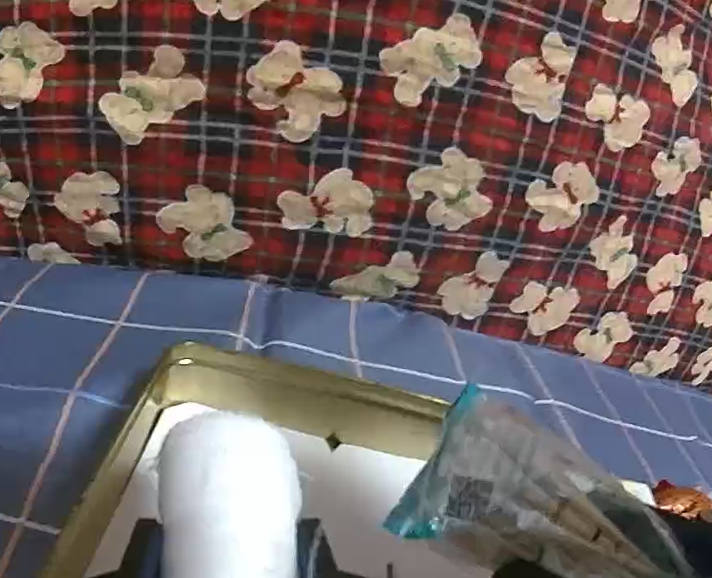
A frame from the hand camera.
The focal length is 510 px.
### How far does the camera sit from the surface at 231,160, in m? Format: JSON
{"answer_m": 0.372}

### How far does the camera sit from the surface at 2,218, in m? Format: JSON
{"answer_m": 0.372}

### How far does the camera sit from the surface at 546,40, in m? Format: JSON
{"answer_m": 0.356}

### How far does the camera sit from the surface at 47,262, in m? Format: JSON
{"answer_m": 0.392}

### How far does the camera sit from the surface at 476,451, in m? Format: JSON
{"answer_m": 0.124}

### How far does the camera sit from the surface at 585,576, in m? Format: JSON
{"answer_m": 0.103}

